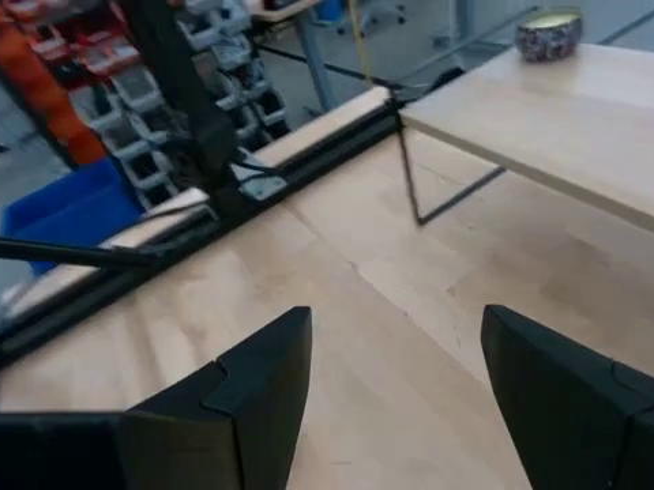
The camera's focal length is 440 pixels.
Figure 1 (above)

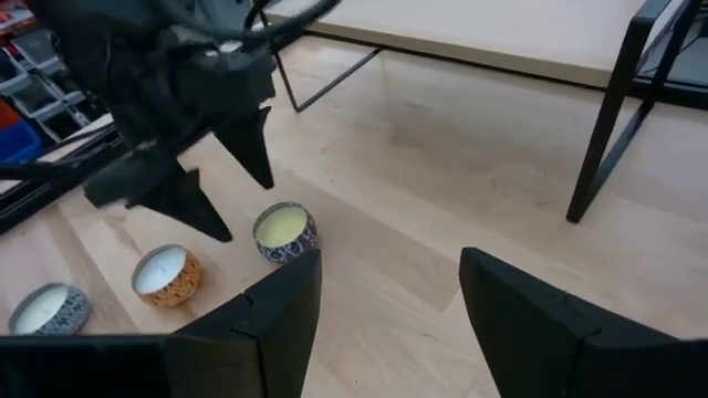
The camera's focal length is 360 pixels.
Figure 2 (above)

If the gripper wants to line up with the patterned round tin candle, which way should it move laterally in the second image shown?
left

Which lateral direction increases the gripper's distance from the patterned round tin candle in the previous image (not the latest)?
left

